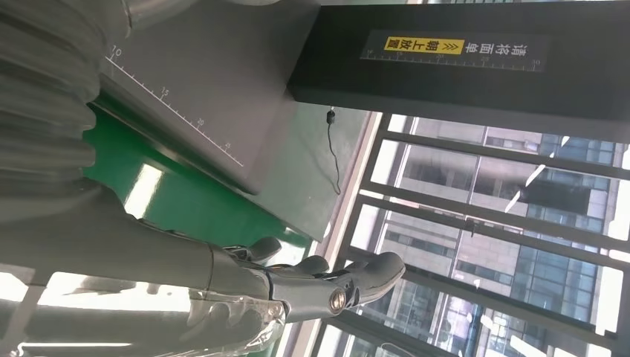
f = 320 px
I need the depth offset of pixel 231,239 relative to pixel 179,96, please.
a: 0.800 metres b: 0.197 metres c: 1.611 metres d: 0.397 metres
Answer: b
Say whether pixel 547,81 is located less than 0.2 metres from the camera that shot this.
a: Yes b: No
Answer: b
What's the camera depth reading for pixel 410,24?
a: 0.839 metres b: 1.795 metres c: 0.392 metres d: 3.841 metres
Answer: c
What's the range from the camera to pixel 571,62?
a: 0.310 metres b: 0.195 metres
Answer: a
